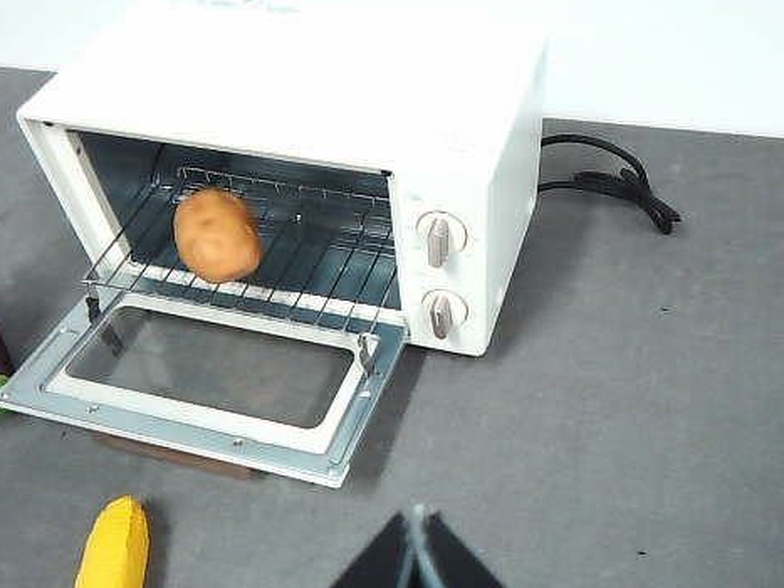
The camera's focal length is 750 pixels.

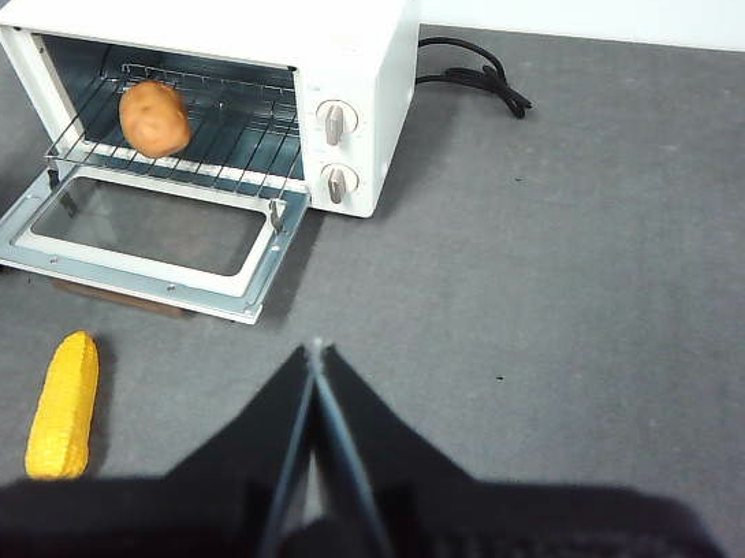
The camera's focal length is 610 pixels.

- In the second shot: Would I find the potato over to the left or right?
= left
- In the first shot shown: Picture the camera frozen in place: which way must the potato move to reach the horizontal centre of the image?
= right
